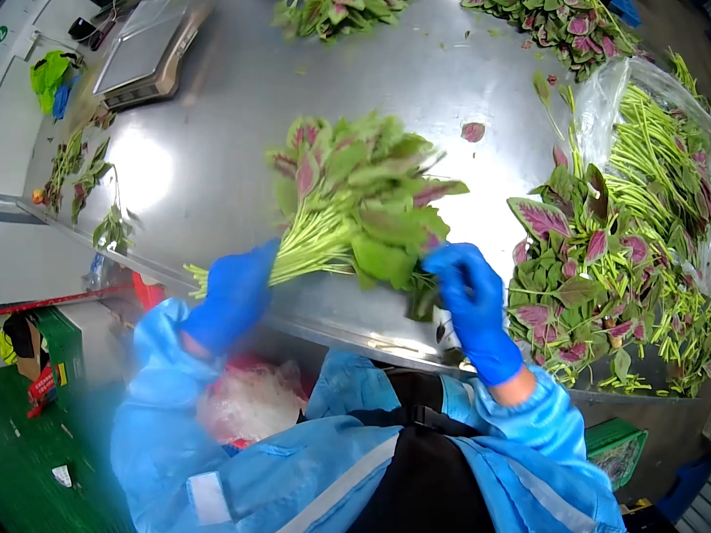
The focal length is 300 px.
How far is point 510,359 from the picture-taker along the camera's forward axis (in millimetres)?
291

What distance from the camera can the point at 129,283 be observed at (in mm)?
1212

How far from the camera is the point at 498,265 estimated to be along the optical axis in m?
0.503

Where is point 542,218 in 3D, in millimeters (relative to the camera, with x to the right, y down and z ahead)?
(344, -87, 469)

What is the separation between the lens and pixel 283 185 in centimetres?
51.9

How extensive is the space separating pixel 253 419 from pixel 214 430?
0.711 ft

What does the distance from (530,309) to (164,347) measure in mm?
550

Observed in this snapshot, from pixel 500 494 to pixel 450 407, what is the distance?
0.633 ft

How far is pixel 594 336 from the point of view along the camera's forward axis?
45.3 centimetres

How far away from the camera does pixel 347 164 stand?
15.23 inches

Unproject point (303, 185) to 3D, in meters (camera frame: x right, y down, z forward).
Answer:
(-0.074, -0.115, 0.411)

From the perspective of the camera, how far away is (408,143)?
0.405 m

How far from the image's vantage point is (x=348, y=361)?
55.4 cm

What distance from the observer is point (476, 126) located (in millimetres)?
497

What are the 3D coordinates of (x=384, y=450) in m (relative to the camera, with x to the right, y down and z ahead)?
(0.027, 0.169, 0.236)

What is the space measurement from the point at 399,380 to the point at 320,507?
0.276 metres

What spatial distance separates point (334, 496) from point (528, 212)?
52.0 cm
